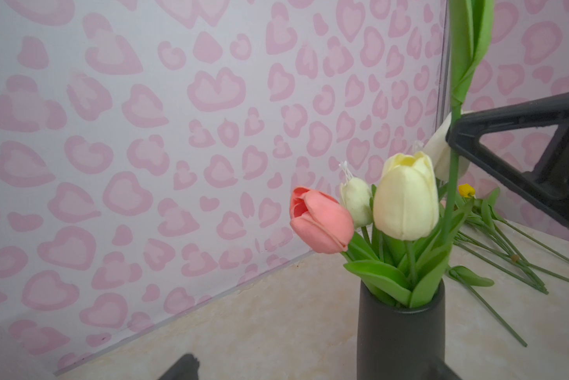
Operator: If an object at the centre and the dark vase were listed from right to left, would the dark vase be listed after or before the centre object?
Options: after | before
Robot: before
Operator: If this photo were rotated 360 degrees, which side would the dark vase be on, left or right?
Options: left | right
Robot: right
